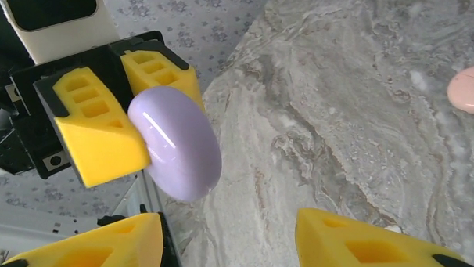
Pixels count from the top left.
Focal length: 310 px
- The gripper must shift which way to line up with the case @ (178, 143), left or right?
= left
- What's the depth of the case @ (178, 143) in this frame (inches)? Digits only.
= 4.0
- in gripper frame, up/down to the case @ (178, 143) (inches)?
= up: 0.7
